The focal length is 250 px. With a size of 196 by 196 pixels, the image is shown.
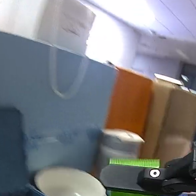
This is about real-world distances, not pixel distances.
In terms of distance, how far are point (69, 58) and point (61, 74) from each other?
2.9cm

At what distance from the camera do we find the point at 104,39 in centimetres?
552.0

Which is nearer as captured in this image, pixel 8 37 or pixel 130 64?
pixel 8 37

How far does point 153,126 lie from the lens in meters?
0.685

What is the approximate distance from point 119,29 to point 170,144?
5360 millimetres

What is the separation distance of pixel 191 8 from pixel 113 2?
5.087ft

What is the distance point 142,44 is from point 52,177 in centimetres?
609.2

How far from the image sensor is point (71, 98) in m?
0.406

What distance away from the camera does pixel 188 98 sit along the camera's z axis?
74.2cm

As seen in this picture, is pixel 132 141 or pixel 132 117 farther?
pixel 132 117

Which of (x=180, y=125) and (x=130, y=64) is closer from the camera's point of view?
(x=180, y=125)

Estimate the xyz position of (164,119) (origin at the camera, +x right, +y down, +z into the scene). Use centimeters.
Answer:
(18.2, 5.8, 67.1)

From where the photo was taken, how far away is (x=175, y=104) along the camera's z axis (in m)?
0.697

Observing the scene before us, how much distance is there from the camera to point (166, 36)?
19.154ft

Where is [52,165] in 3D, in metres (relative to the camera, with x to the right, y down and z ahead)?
(-0.076, 0.107, 0.397)

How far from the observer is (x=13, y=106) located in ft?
1.010

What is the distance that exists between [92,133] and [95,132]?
0.036 feet

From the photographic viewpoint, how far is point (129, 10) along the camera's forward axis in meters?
4.991

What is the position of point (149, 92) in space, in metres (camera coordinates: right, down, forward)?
(0.142, -0.016, 0.688)

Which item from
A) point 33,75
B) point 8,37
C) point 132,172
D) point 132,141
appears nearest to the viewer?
point 132,172

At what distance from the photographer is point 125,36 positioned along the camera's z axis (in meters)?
5.946

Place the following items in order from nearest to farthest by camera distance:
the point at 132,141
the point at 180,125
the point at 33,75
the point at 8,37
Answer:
the point at 8,37 < the point at 33,75 < the point at 132,141 < the point at 180,125

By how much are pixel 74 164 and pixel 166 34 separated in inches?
227.34
